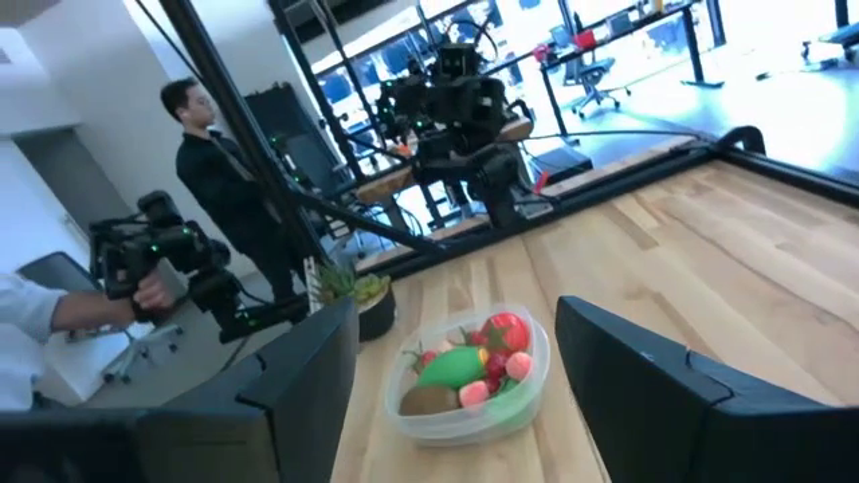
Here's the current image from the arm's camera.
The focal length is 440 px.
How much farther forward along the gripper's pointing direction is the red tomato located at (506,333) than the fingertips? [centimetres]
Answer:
30.0 centimetres
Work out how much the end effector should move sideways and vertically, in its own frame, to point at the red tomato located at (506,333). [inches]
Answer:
2.8 inches to the right, then 7.8 inches down
